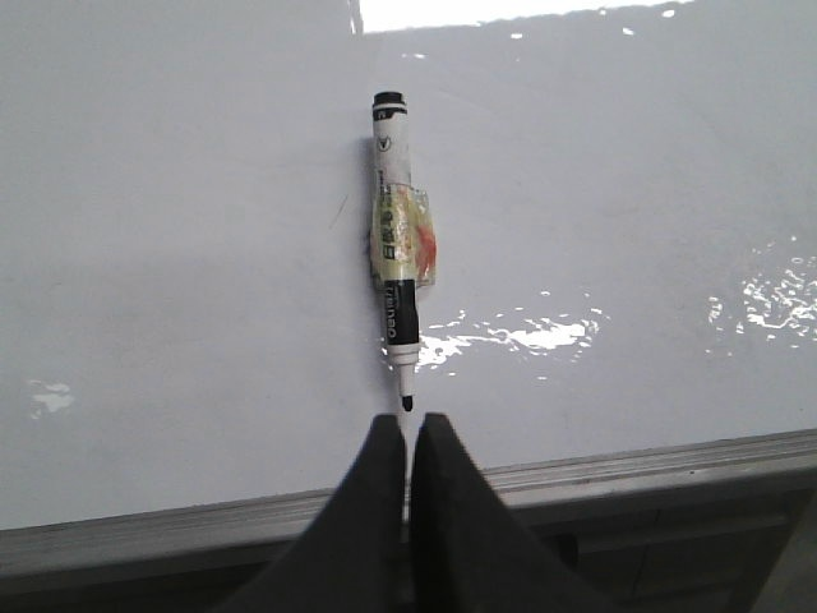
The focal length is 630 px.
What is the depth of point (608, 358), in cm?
29.8
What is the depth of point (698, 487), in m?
0.294
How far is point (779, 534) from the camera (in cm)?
41.5
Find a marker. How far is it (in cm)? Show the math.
Location: (392, 229)
Edges: (393, 92), (397, 373)
Size in pixels = √((397 - 393)² + (373 - 92)²) = 281 px
Real size ≈ 12.0 cm
Distance = focal length · real size / size in pixels = 630 · 12.0 / 281 = 26.9 cm
